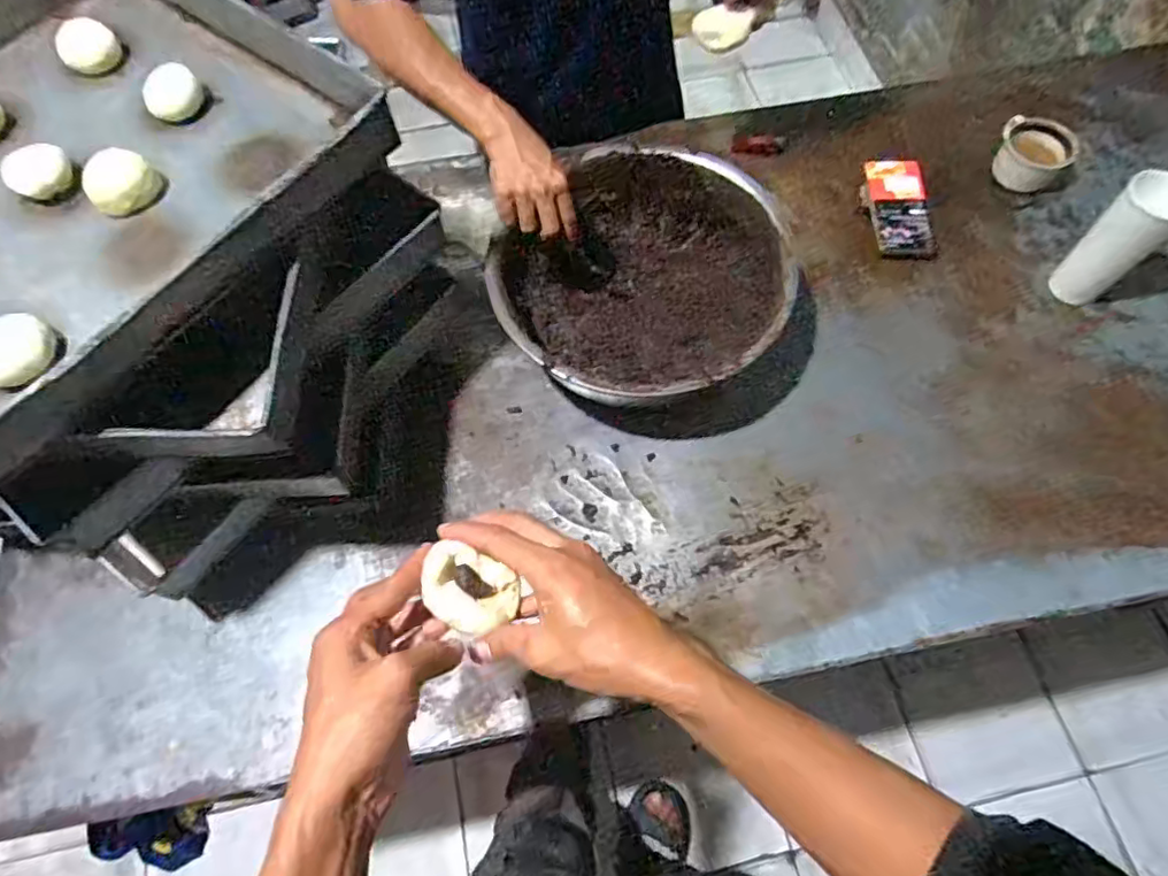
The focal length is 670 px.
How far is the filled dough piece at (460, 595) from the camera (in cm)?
46.2
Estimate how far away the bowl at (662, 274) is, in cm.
83.2
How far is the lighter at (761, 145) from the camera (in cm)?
98.2
